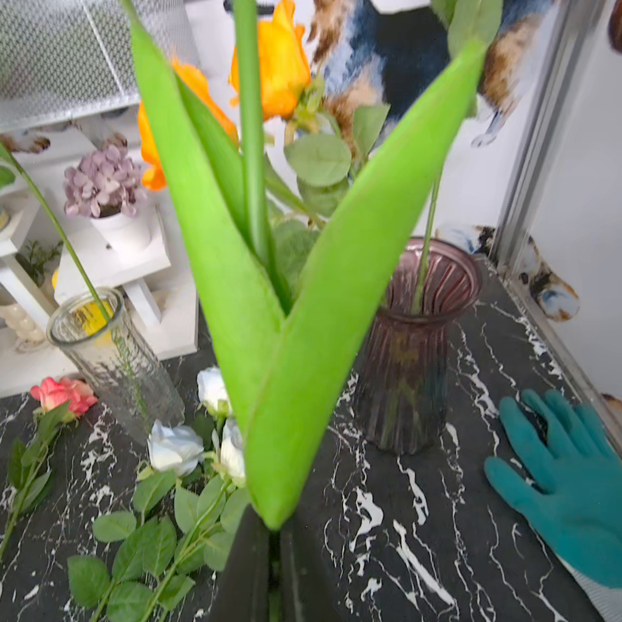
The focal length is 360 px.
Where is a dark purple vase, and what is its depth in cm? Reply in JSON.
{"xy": [416, 346], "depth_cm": 30.6}
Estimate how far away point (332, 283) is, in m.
0.077
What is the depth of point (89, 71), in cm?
34.6
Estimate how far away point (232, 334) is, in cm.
8.4
